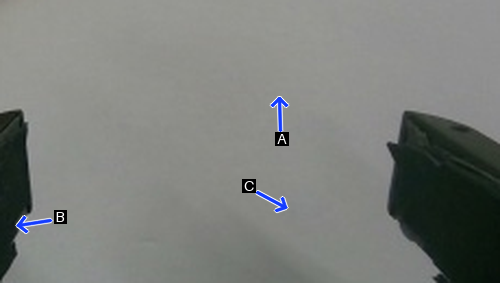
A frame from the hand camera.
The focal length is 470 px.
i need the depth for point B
82 millimetres
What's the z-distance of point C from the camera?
144 millimetres
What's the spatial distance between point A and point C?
40 millimetres
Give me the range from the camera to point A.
165 millimetres
